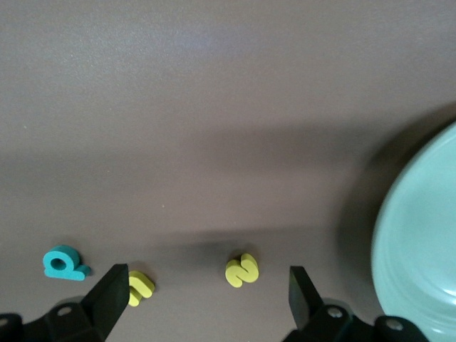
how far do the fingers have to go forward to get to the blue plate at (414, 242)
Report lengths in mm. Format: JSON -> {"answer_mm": 32}
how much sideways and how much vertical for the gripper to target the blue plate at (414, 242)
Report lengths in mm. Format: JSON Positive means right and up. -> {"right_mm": 144, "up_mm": 5}
